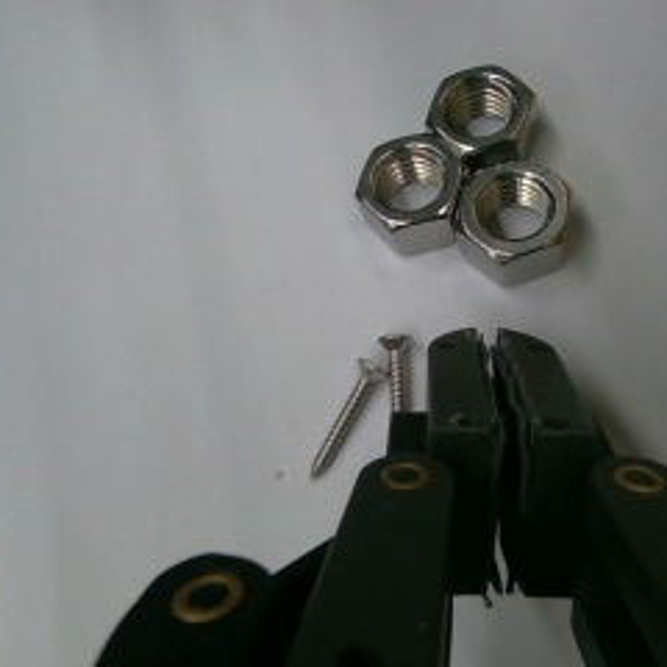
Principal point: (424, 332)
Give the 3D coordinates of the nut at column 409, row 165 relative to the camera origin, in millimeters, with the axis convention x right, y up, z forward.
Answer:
(-3, 34, 122)
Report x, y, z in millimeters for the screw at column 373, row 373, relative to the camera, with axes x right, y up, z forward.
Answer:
(-10, -8, 118)
